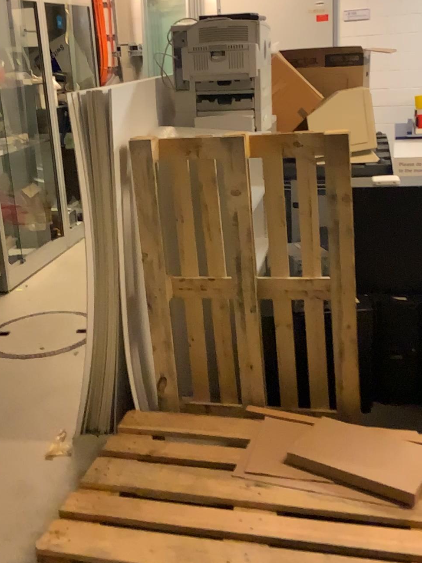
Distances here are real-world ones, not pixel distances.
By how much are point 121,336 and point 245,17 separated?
4.84 ft

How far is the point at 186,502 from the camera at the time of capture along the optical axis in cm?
222

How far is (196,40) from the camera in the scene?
2.87m

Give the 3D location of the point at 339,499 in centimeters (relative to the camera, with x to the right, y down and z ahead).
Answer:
(39, 66, 218)

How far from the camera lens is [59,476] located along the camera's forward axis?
2.60 metres

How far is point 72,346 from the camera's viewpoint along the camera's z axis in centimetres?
368

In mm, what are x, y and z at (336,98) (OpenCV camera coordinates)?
(703, -1021, 3800)

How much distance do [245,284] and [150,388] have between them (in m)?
0.58

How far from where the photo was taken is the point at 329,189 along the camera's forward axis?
2505 mm

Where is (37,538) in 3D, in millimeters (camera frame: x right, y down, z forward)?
(-562, 825, 2298)

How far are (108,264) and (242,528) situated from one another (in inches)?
44.0

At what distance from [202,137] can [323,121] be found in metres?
1.39

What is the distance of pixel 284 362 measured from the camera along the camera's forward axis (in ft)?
9.12

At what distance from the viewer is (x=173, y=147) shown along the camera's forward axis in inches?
103

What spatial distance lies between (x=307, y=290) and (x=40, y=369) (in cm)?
152

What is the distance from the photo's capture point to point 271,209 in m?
2.51

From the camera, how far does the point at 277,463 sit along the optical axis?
236 centimetres

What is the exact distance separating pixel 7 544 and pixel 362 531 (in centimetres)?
113
